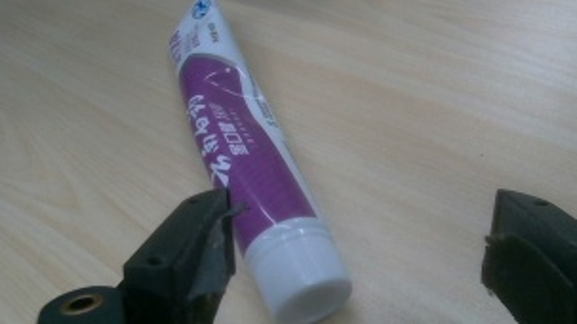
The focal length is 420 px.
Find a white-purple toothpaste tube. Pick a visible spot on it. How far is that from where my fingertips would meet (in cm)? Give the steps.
Where the fingertips would meet: at (355, 210), depth ≈ 11.2 cm
White-purple toothpaste tube: at (282, 237), depth ≈ 12.5 cm
Forward = object depth - fingertip depth = 12.5 - 11.2 = 1.3 cm
Right of the fingertips ≈ -2.1 cm
Down from the fingertips ≈ 0.9 cm
Distance = sqrt(forward^2 + right^2 + down^2) = sqrt(1.3^2 + (-2.1)^2 + 0.9^2) = 2.6 cm
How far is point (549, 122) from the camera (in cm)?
17.4
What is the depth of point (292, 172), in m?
0.149
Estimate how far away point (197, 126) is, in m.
0.165
